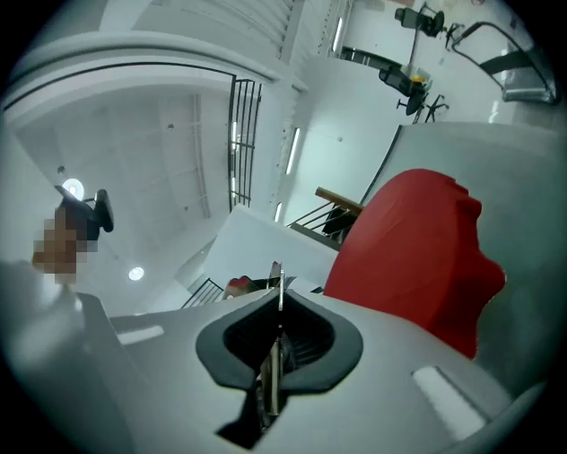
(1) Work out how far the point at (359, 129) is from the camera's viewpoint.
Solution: The point at (359, 129) sits about 254 cm away.
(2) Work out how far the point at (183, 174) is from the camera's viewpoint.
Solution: The point at (183, 174) sits about 423 cm away.
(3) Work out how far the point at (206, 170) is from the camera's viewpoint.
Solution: The point at (206, 170) sits about 499 cm away.
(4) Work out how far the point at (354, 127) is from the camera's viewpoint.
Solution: The point at (354, 127) sits about 256 cm away.
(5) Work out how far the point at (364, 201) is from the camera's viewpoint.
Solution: The point at (364, 201) sits about 346 cm away.
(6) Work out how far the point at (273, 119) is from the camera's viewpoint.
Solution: The point at (273, 119) sits about 223 cm away.
